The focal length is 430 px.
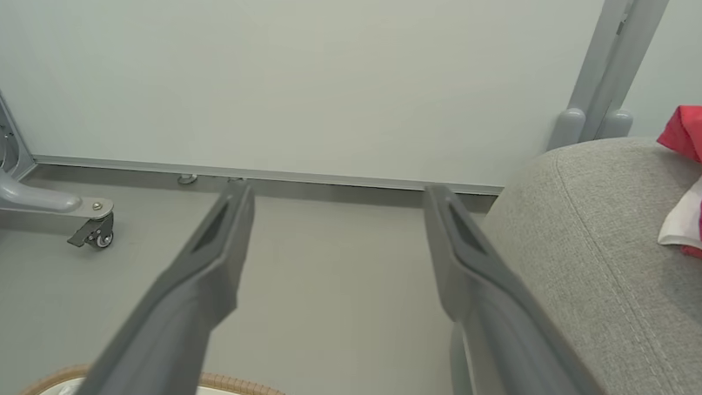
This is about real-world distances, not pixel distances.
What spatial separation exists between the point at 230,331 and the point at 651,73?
2.281ft

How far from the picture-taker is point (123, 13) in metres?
0.583

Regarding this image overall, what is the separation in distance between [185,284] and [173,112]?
0.688 m

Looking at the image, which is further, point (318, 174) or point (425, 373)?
point (318, 174)

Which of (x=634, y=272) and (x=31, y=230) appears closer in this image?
(x=634, y=272)

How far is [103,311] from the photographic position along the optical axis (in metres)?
0.615

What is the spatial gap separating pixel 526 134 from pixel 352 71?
0.955 ft

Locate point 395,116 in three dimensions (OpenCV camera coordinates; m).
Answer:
(0.070, -0.129, 0.671)

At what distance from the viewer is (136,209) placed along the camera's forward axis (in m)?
0.785

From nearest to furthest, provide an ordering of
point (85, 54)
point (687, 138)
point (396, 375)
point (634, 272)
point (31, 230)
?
1. point (634, 272)
2. point (687, 138)
3. point (396, 375)
4. point (85, 54)
5. point (31, 230)

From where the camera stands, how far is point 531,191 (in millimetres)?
385

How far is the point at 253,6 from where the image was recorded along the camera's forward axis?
571 millimetres

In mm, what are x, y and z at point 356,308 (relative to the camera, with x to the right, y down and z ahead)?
(7, 162, 641)

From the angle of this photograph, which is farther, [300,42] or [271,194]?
[271,194]

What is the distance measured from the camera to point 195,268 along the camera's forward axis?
81 mm

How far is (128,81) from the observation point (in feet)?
2.151

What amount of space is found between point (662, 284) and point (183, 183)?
2.579 ft

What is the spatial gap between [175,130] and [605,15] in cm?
67.2

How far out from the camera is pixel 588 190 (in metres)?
0.344

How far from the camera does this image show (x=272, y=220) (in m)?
0.776

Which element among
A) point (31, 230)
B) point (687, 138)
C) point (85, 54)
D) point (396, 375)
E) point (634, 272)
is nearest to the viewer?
point (634, 272)

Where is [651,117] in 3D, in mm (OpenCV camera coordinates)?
(450, -119, 647)

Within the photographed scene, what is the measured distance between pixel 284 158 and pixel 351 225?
0.170 m
